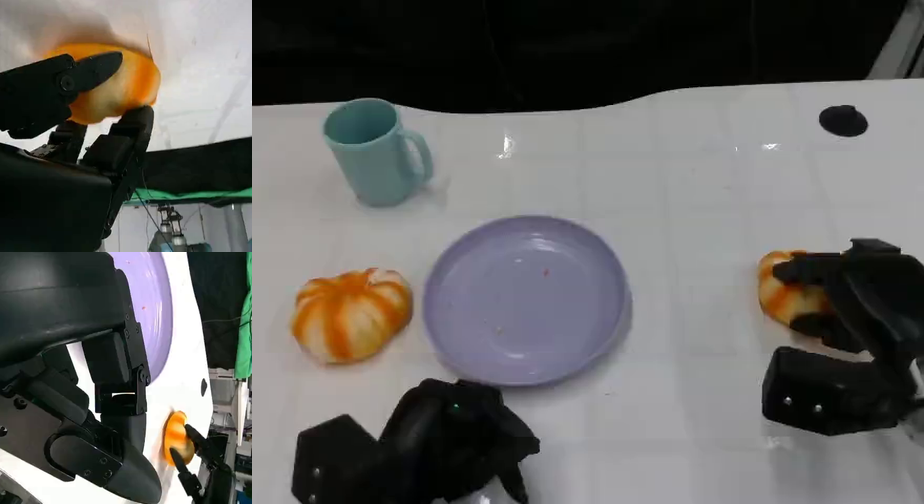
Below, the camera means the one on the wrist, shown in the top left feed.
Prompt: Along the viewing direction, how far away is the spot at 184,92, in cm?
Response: 22.9

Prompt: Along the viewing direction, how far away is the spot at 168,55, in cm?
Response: 16.7

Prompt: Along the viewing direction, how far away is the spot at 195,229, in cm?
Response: 154.3

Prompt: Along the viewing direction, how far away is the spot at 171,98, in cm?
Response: 24.1

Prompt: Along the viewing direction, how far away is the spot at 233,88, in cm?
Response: 22.9

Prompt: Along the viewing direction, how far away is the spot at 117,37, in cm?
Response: 14.4

